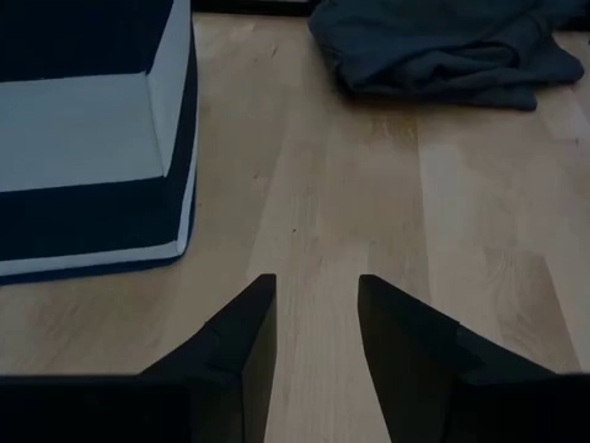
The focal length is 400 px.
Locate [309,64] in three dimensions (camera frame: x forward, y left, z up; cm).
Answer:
(50.3, -1.7, 19.7)

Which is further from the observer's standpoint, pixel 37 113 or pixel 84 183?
pixel 84 183

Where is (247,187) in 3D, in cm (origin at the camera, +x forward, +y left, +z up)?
(35.2, 4.2, 3.0)

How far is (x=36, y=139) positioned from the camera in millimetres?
188

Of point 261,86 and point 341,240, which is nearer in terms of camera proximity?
point 341,240

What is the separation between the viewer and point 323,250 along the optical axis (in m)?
0.306

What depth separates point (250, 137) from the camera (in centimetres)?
40.3

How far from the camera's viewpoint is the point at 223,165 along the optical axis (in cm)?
37.3

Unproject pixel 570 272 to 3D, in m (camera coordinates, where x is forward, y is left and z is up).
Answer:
(0.292, -0.200, -0.037)

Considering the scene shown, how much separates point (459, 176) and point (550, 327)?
149 mm

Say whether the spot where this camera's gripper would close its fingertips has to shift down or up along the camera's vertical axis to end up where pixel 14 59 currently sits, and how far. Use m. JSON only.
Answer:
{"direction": "up", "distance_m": 0.085}

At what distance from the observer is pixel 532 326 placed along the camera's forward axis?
0.263 metres

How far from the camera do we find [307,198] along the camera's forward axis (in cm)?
34.4

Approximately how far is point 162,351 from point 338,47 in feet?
1.175

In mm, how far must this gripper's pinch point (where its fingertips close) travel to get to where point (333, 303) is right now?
171

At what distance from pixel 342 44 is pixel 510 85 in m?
0.190

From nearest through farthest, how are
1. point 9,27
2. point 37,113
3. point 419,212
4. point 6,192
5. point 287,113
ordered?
point 9,27
point 37,113
point 6,192
point 419,212
point 287,113

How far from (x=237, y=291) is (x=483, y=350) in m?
0.228

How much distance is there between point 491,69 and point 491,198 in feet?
0.560

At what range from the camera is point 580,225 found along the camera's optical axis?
322mm

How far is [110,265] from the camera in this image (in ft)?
0.927

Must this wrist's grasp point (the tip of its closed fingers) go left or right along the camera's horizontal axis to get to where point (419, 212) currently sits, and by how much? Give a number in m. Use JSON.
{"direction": "right", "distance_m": 0.096}

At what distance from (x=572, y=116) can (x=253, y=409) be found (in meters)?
0.485

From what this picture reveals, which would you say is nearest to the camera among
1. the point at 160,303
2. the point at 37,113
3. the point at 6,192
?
the point at 37,113

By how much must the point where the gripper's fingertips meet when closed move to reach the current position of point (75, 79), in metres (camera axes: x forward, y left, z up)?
(0.057, 0.101, 0.081)

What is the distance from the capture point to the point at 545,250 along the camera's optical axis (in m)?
0.305

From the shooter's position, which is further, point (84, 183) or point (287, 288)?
point (287, 288)
